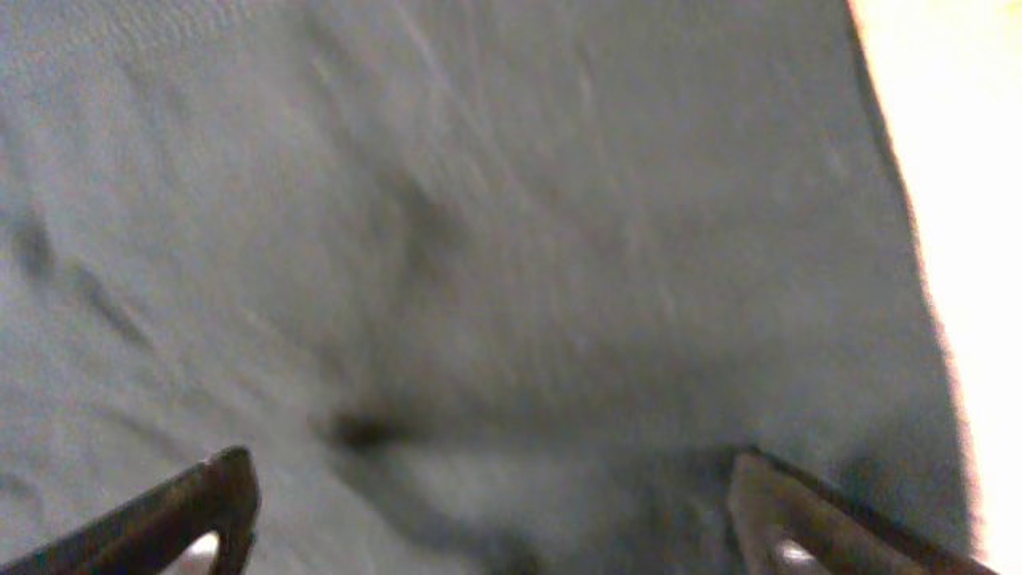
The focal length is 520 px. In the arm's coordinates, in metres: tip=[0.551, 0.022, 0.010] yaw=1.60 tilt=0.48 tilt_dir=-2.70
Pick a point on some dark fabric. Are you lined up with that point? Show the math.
Dark fabric: at (513, 222)
Going straight down, the gripper lands at: (522, 448)
Gap right in the image ≈ -0.002 m
Gap up in the image ≈ 0.048 m
Image right, in the arm's axes = (cos(yaw), sin(yaw)) = (cos(1.60), sin(1.60)) = (-0.029, 1.000)
Image up, in the arm's axes = (-sin(yaw), cos(yaw)) = (-1.000, -0.029)
Move = gap right × image right + gap up × image up = -0.002 × (-0.029, 1.000) + 0.048 × (-1.000, -0.029) = (-0.048, -0.003) m
Goal = tip + move = (0.551, 0.022) + (-0.048, -0.003) = (0.503, 0.019) m
Length of the move = √((-0.048)² + (-0.003)²) = 0.048 m
Lined up (within 0.02 m)? 0.048 ≥ 0.02, so no
